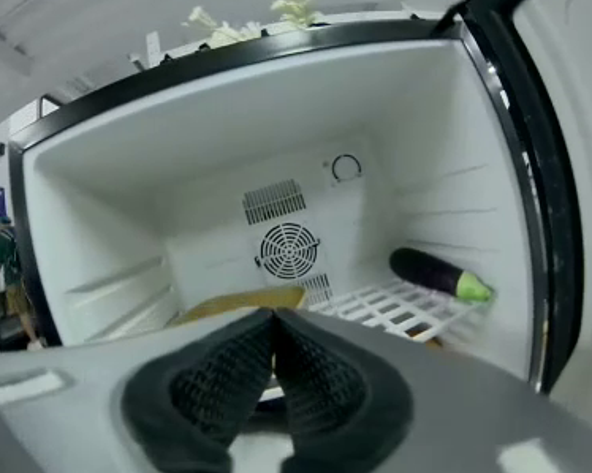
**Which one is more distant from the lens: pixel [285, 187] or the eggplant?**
I think pixel [285, 187].

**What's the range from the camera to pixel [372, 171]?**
0.358m, roughly.

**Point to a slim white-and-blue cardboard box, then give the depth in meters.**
I don't see a slim white-and-blue cardboard box.

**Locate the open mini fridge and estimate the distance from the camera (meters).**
[114, 212], 0.216m

